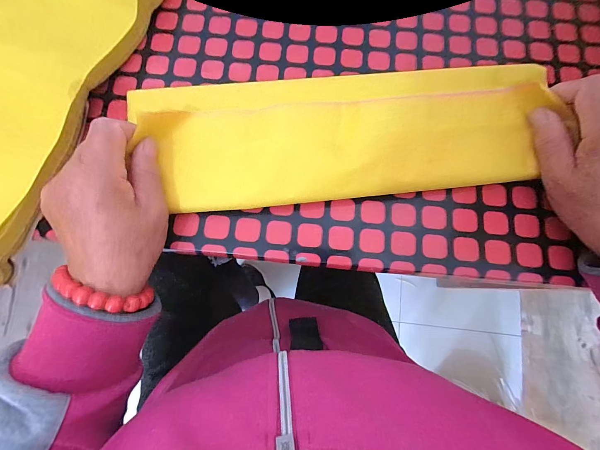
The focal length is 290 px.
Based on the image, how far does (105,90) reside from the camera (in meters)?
0.268

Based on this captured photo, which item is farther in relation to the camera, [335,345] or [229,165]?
[335,345]

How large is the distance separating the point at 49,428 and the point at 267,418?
134mm

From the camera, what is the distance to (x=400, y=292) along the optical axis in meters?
0.956

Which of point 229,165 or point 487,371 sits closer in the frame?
point 229,165

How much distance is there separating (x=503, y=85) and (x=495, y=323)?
953 millimetres

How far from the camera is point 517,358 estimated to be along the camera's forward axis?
93.5 centimetres

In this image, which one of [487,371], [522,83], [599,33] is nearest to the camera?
[522,83]

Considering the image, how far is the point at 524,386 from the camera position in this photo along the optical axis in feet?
3.000

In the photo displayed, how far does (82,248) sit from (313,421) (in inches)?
7.23

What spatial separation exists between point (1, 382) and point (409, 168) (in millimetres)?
318

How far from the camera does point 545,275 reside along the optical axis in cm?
23.4

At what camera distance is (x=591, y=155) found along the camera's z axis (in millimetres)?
195

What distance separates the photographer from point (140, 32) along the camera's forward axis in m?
0.274

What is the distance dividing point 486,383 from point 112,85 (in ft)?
3.482

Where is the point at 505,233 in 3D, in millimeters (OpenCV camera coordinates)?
(170, 7, 239)

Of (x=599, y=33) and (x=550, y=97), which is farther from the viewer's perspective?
(x=599, y=33)

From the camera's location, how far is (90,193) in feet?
0.591

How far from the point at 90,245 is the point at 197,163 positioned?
3.70 inches

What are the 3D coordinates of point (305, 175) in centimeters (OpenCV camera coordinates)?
(0.4, -4.0, 22.9)

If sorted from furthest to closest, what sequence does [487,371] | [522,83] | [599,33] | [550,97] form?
[487,371]
[599,33]
[522,83]
[550,97]

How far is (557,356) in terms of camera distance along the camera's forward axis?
81.0 centimetres

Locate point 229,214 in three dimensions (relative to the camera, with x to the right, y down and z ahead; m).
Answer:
(-0.059, -0.009, 0.243)
